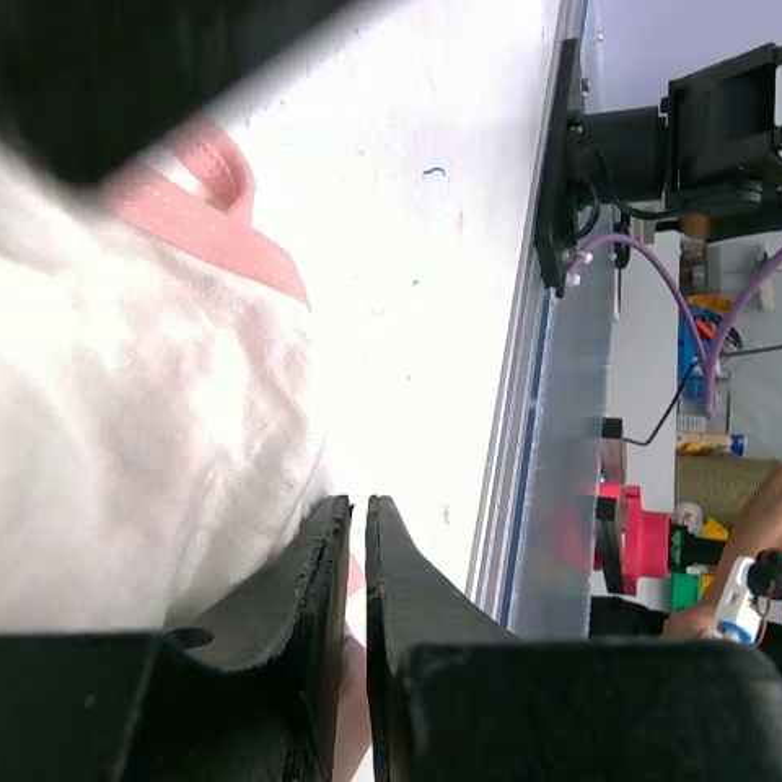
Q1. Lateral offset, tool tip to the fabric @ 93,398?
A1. left: 3.6 cm

